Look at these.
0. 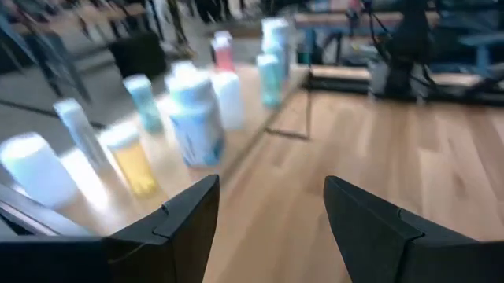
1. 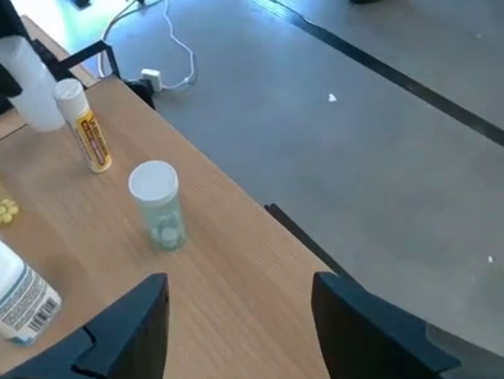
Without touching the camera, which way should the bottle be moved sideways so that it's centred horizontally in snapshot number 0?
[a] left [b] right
[b]
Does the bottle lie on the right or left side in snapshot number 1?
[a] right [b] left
[b]
